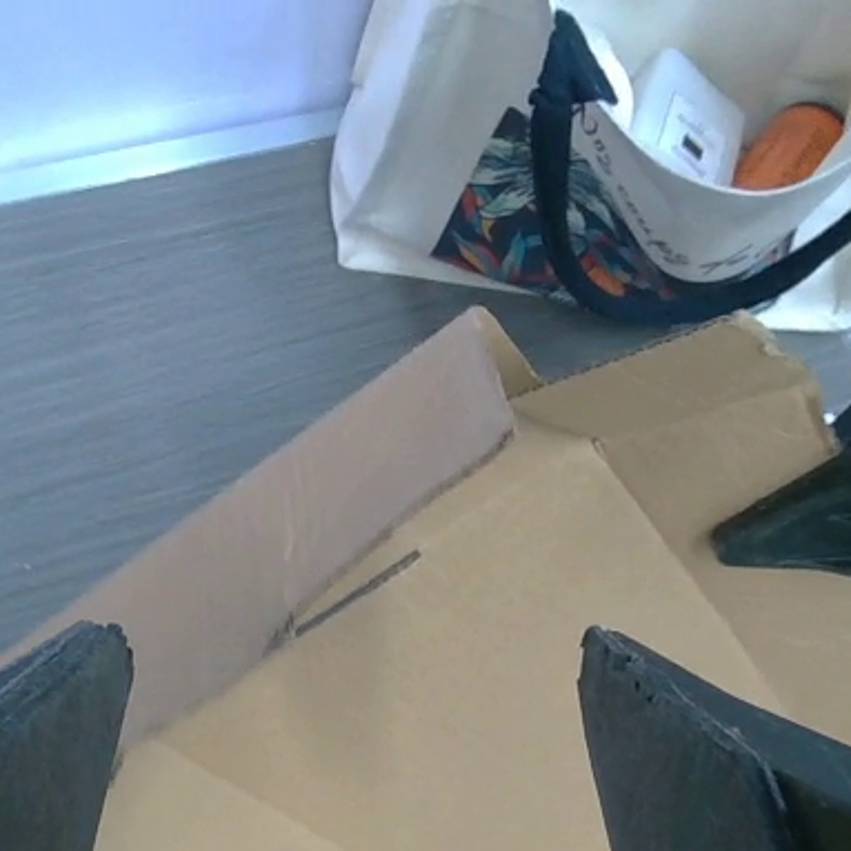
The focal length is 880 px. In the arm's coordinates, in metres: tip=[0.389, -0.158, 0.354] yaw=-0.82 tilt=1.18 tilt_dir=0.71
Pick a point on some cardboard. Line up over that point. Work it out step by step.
Cardboard: pixel (465, 536)
Where the gripper would land: (295, 755)
Offset right in the image ~ 0.040 m
Offset up in the image ~ 0.047 m
Image right, in the arm's axes = (cos(yaw), sin(yaw)) = (cos(-0.82), sin(-0.82)) = (0.682, -0.731)
Image up, in the arm's axes = (-sin(yaw), cos(yaw)) = (0.731, 0.682)
Move = offset right * image right + offset up * image up = 0.040 * (0.682, -0.731) + 0.047 * (0.731, 0.682) = (0.062, 0.003) m
Goal = tip + move = (0.389, -0.158) + (0.062, 0.003) = (0.451, -0.155) m
Distance to move = sqrt(0.062**2 + 0.003**2) = 0.062 m
Lined up already (within 0.02 m)? 0.062 >= 0.02, so no
